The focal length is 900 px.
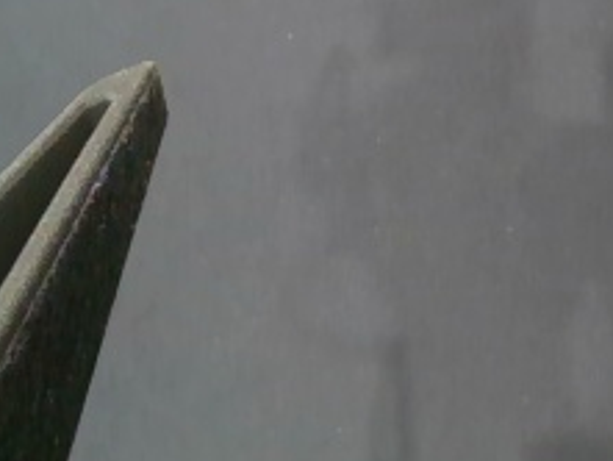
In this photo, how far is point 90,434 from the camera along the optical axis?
352 mm

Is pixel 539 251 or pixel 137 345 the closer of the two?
pixel 539 251

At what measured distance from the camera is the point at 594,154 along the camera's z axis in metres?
0.32

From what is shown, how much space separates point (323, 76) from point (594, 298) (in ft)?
0.44

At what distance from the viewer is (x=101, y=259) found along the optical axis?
0.11 meters

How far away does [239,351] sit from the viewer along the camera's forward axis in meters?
0.34

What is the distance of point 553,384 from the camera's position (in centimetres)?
31.0

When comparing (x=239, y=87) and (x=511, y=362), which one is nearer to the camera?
(x=511, y=362)

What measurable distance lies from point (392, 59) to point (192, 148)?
0.09 metres

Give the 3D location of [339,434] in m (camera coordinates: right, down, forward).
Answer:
(0.013, 0.071, 0.327)

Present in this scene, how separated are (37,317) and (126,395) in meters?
0.27

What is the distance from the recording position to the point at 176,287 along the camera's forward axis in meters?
0.35

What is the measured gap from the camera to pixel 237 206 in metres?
0.35

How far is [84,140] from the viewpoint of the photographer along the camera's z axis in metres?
0.11

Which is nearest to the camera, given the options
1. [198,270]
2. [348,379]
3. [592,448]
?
[592,448]

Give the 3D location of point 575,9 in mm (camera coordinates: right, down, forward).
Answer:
(103, -84, 329)

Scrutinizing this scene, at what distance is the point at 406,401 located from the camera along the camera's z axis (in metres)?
0.32

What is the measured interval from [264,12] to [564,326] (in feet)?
0.56

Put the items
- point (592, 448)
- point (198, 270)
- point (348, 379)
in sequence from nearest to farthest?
point (592, 448)
point (348, 379)
point (198, 270)

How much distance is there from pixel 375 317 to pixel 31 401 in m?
0.25

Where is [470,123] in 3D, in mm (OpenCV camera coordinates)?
(62, -40, 333)

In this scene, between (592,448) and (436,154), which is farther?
(436,154)

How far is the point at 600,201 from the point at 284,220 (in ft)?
0.39
